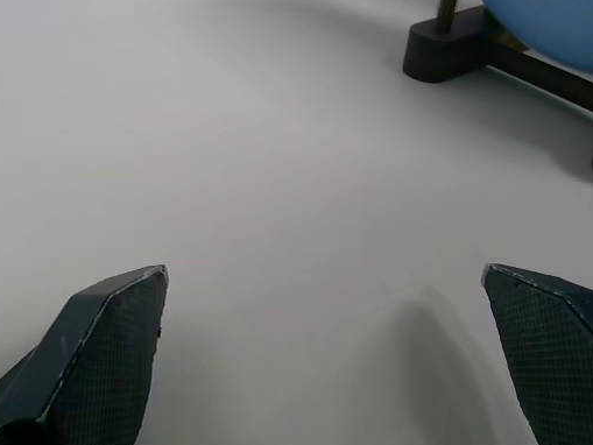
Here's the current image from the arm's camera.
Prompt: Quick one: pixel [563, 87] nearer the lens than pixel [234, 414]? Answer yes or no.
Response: No.

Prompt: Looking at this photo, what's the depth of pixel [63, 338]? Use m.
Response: Approx. 0.064 m.

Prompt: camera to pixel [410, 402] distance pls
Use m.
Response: Approx. 0.098 m.

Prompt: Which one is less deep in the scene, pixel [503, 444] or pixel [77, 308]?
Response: Pixel [77, 308].

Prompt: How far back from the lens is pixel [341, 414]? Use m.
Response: Approx. 0.095 m.

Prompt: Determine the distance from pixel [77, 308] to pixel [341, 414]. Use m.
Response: Approx. 0.057 m.

